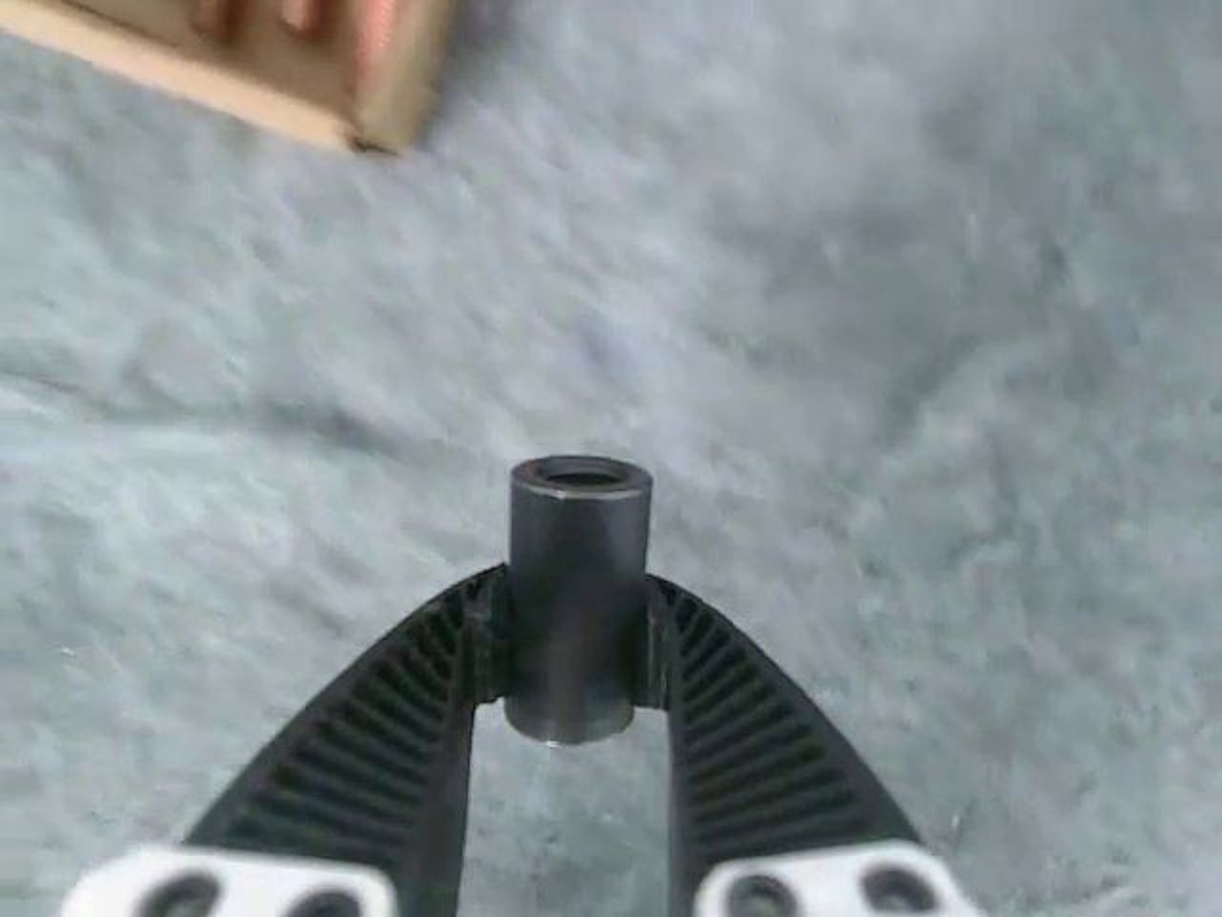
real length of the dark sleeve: 40mm.
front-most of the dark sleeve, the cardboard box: The dark sleeve.
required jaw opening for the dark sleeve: 17mm.
